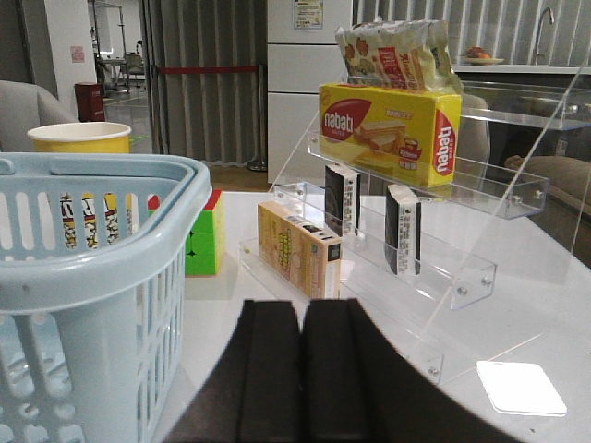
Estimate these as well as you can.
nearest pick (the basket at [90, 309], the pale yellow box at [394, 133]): The basket.
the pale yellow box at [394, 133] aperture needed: 0.10 m.
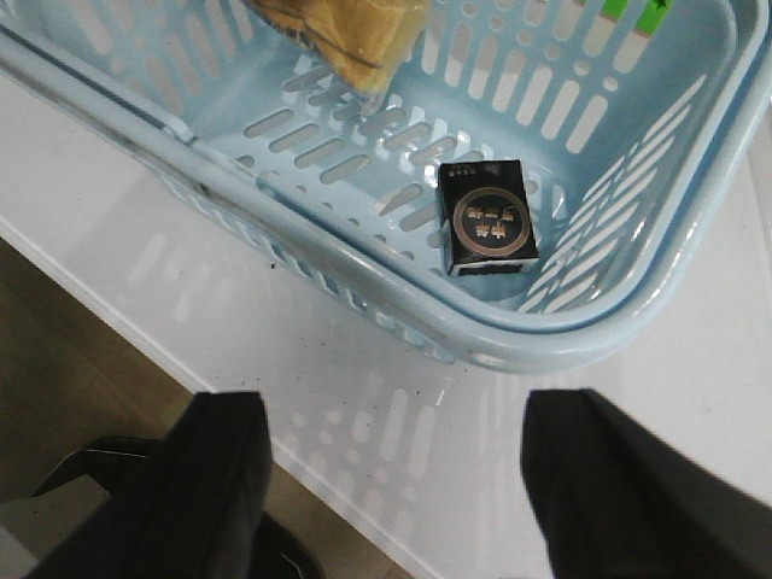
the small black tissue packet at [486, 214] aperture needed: 0.06 m.
